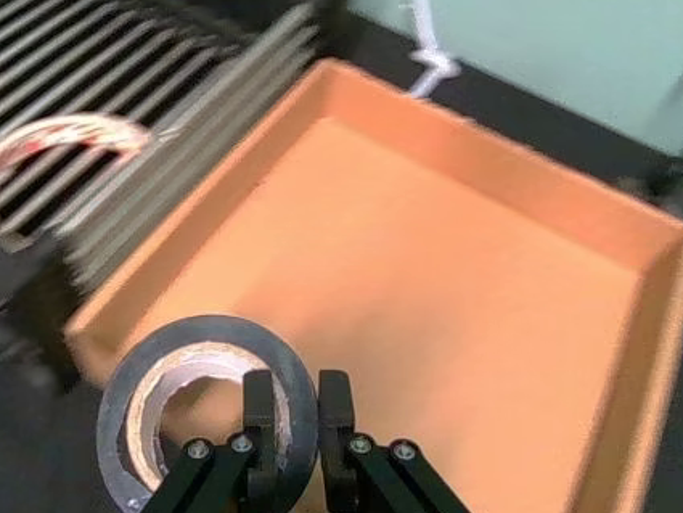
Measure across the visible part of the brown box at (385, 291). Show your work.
Physical size ≈ 20.4 cm
Opposite edges: (178, 206), (666, 407)
Apparent size = √((666 - 178)² + (407 - 206)²) = 528 px
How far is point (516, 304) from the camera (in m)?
0.299
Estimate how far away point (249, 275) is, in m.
0.301
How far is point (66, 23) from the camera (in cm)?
40.5
